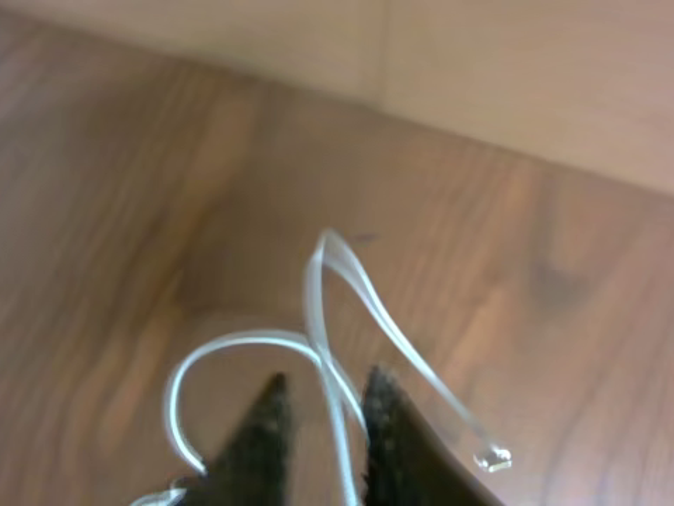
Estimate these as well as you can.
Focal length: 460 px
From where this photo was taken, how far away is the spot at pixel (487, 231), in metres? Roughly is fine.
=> Roughly 0.29 metres
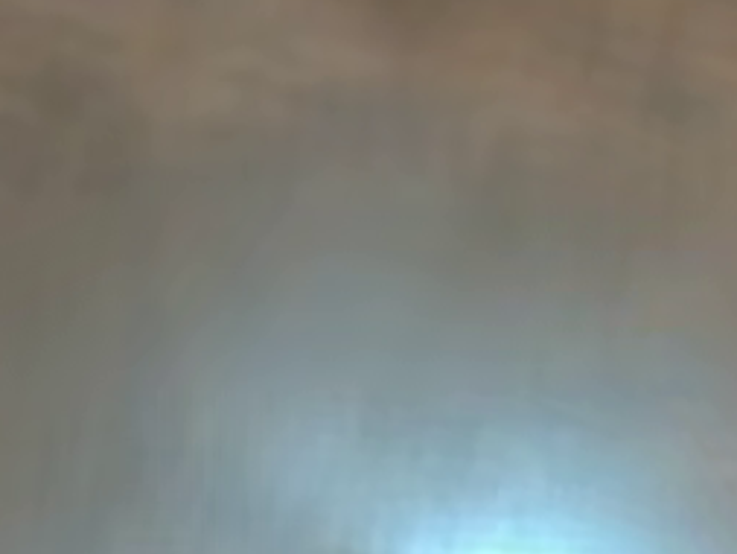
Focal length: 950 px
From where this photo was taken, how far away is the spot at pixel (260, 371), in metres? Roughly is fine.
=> Roughly 0.27 metres
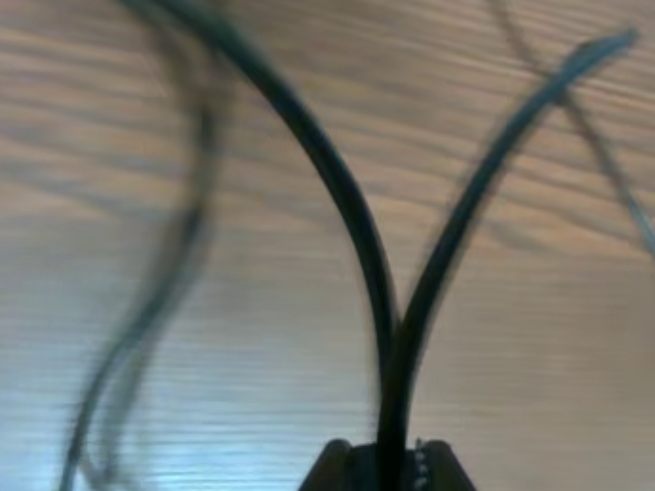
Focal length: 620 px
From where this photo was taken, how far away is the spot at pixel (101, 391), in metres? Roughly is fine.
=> Roughly 0.26 metres
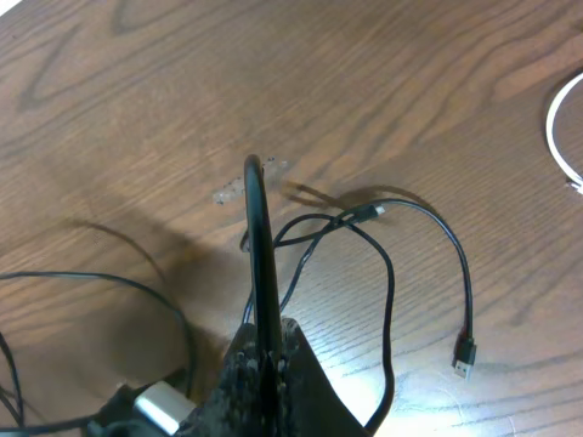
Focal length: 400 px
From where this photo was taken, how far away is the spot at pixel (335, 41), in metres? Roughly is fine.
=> Roughly 0.37 metres
